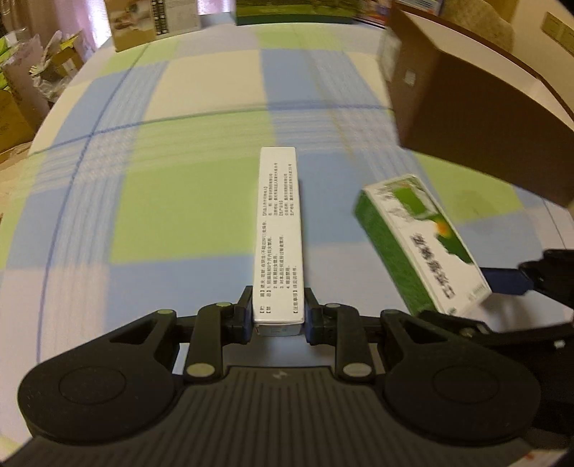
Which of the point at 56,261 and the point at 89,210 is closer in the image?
the point at 56,261

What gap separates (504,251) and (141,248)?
0.335m

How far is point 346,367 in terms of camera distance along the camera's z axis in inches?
2.41

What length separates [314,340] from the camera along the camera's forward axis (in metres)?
0.104

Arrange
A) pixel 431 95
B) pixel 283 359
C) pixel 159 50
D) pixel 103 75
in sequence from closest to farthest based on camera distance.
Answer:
pixel 283 359, pixel 431 95, pixel 103 75, pixel 159 50

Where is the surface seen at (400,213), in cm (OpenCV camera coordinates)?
(8.5, -1.1, 17.5)

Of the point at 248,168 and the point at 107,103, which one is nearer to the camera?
the point at 248,168

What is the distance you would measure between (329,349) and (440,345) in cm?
10.6

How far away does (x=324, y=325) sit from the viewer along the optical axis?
102 millimetres

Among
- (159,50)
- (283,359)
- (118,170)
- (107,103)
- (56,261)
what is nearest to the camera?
(283,359)

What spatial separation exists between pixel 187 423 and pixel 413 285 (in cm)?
16.1

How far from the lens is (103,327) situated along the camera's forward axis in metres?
0.153

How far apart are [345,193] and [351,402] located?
192mm

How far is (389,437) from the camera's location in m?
0.037

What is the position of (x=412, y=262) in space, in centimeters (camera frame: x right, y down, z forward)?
(8.5, 2.2, 15.7)

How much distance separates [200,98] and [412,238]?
27.7cm

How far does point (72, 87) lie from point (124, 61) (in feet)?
0.360

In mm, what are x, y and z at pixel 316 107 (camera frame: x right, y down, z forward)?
(42, -139, 286)

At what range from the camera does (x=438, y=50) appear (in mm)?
158

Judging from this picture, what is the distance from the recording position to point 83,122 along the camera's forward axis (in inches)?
10.60

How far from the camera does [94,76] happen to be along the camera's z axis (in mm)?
333

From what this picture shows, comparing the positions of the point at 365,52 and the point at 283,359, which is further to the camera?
the point at 365,52

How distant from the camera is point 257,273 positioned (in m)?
0.137
